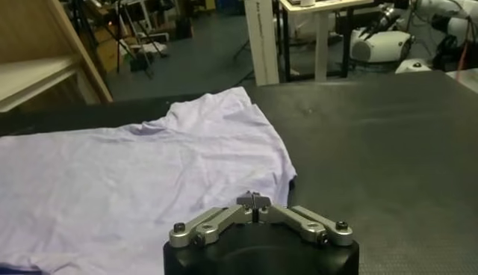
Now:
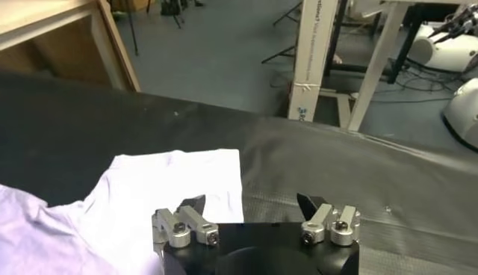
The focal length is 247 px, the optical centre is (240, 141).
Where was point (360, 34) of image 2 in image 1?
[309, 50]
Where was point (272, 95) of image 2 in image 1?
hidden
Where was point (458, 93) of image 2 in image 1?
[396, 74]
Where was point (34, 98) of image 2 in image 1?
[61, 119]
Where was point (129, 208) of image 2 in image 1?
[150, 148]
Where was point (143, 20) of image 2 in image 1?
[115, 79]
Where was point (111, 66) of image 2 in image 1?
hidden
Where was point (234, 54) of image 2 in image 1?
[205, 89]
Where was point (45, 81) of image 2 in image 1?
[64, 108]
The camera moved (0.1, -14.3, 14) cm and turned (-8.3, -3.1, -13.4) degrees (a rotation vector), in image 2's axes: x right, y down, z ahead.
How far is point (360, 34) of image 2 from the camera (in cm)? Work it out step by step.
In image 1: (309, 50)
Lens distortion: small
Without the rotation = (309, 50) rotated by (8.3, 3.1, 13.4) degrees = (354, 27)
Disparity in y = 27 - 34 = -7 px, too small to triangulate
Estimated depth ~ 269.3 cm
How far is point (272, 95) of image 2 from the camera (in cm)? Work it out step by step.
In image 1: hidden, so can't triangulate
Estimated depth ~ 185.0 cm
